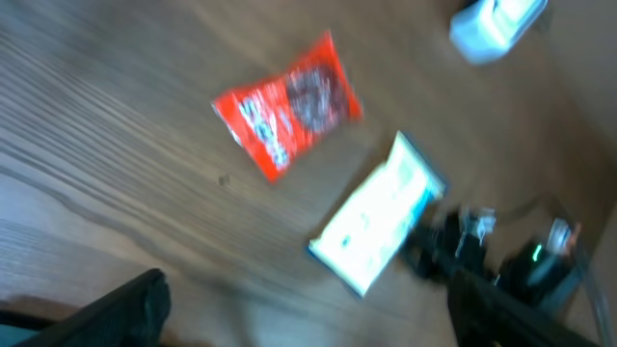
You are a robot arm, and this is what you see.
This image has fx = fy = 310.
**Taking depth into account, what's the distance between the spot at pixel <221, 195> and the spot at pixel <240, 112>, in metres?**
0.102 m

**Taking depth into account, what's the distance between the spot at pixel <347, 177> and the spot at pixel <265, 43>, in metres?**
0.211 m

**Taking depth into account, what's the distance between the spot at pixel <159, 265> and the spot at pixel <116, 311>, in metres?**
0.326 m

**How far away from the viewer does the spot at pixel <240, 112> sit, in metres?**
0.362 m

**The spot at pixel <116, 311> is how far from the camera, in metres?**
0.071 m

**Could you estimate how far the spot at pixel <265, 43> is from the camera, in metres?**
0.377 m

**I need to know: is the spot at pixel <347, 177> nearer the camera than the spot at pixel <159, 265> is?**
no

